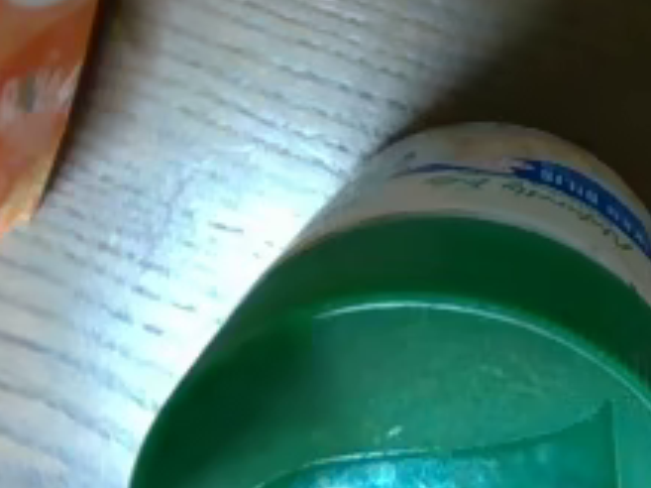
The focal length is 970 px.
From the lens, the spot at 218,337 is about 110 mm away.
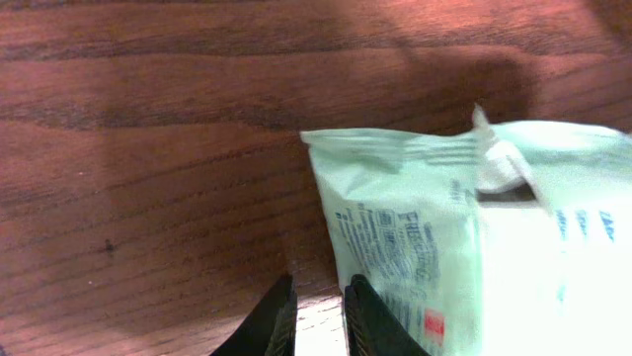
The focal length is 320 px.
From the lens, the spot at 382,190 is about 90 mm away.
